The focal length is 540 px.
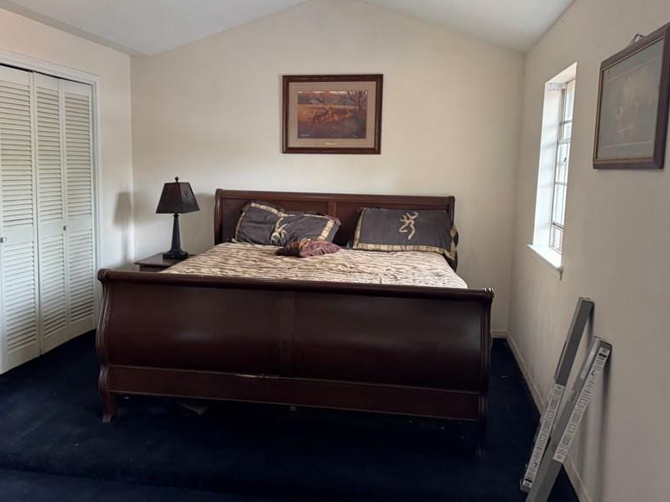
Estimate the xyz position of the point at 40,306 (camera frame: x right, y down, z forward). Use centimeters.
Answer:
(-194, 37, 353)

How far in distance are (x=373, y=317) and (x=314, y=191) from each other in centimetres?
209

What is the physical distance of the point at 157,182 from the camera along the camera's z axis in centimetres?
449

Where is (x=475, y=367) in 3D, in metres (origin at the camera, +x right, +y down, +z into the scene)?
(0.61, 0.50, 2.36)

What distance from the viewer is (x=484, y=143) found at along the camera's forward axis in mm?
4106

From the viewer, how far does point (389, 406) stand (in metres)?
2.44

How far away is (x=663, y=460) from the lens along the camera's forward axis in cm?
147

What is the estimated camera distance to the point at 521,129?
402cm

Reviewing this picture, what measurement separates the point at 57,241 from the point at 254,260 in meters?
1.40

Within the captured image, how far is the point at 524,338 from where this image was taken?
3.54 metres

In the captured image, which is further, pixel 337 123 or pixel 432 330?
pixel 337 123

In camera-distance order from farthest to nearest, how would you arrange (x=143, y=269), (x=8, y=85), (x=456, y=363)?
(x=143, y=269)
(x=8, y=85)
(x=456, y=363)

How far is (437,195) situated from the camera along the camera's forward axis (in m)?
4.20

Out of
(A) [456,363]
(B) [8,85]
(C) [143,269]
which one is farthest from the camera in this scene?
(C) [143,269]

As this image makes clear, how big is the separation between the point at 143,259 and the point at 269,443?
2.33 metres

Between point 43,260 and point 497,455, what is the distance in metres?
2.98

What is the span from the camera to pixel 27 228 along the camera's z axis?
338 cm

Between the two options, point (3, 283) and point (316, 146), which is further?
point (316, 146)

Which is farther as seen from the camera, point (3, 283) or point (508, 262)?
point (508, 262)

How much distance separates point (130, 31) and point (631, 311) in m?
3.56

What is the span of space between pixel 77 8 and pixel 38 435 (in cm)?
240

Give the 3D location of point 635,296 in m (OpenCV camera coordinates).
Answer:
(0.95, 0.14, 1.73)

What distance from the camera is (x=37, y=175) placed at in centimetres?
342
